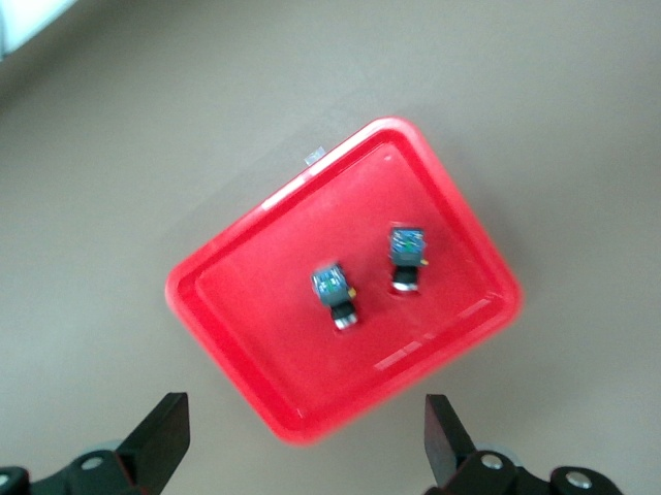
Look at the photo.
(1) Of pixel (x=477, y=432) and pixel (x=443, y=421), is the latter farther from the camera? (yes/no)
Solution: no
(2) Find the depth of pixel (x=375, y=199). Roughly is fine.
Solution: Close to 433 millimeters.
(3) Pixel (x=596, y=399) from pixel (x=281, y=352), distance? Roughly is fine.
Solution: Straight line: 378 millimeters.
(4) Please report the distance between the lens and pixel (x=596, y=399). Roughly is fine.
Solution: It's about 469 millimeters away.
(5) Compute the depth of pixel (x=281, y=352) in camera coordinates. Roughly is fine.
Solution: Roughly 479 millimeters.
(6) Is the camera more than 800 millimeters away from pixel (x=220, y=120)? (yes/no)
Solution: no
(7) Guess how far pixel (x=158, y=227) is from the lens. Roughly is fine.
Solution: 456 millimeters, roughly.
(8) How far would I have to move to get from pixel (x=477, y=432) to pixel (x=220, y=120) in a straight line? Roughly is fine.
Solution: I get 473 millimeters.
